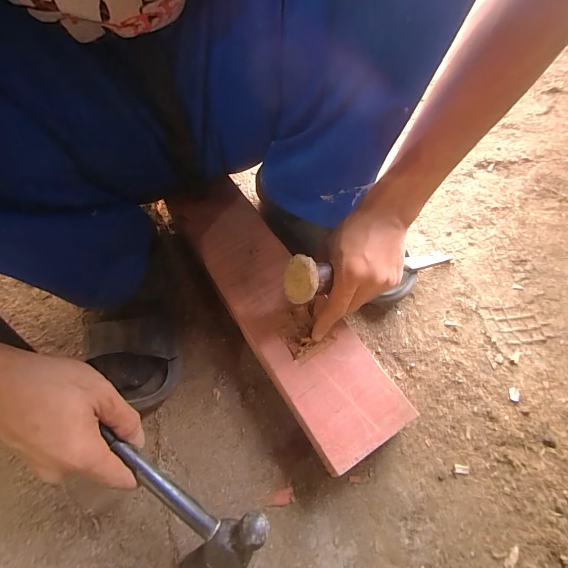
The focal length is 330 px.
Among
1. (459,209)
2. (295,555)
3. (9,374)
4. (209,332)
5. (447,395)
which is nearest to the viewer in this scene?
(9,374)

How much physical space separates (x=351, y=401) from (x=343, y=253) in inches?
5.78

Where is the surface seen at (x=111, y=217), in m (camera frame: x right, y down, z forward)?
(-0.165, -0.064, 0.317)

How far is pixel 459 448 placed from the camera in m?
0.346

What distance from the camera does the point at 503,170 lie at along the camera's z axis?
1.861ft

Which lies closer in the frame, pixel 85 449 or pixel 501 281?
pixel 85 449

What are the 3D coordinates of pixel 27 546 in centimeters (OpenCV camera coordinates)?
(-24.9, 25.4, 32.1)

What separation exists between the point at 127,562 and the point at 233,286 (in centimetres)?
28.7

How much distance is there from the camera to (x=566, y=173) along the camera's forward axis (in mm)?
554

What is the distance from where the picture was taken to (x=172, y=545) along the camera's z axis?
12.46 inches

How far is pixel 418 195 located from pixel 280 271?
176 millimetres

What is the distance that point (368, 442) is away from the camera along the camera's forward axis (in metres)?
0.308

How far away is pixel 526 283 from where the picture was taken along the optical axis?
0.454m

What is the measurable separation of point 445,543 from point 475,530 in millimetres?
32

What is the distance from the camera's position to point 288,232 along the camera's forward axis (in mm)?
458

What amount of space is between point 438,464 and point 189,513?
0.246 metres

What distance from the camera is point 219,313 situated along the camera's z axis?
1.455ft

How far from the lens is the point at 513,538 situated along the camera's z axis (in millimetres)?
305

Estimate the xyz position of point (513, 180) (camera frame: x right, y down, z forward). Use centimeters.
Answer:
(38.4, -17.4, 55.4)

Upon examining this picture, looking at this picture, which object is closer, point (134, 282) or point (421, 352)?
point (134, 282)

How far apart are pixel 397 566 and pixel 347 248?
0.293 meters

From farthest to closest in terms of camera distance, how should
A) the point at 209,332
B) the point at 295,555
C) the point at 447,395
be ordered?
the point at 209,332 > the point at 447,395 > the point at 295,555

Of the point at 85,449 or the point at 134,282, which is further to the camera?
the point at 134,282
